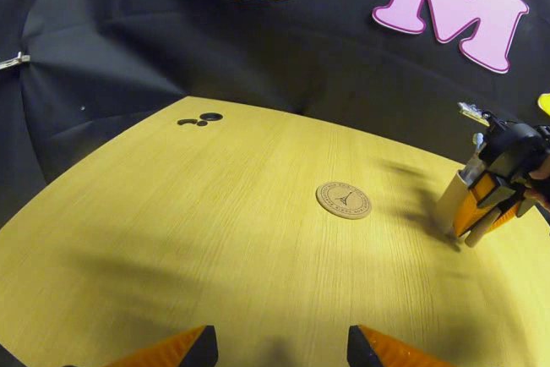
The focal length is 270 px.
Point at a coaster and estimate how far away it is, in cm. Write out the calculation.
Position in the image: (343, 199)
Opposite edges: (316, 189), (370, 210)
Size in the image = √((370 - 316)² + (210 - 189)²) = 58 px
True size ≈ 9.6 cm
Distance from the camera = focal length × true size / size in the image = 270 × 9.6 / 58 = 44.7 cm
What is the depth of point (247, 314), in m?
0.248
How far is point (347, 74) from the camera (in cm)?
55.5
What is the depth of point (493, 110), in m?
0.506
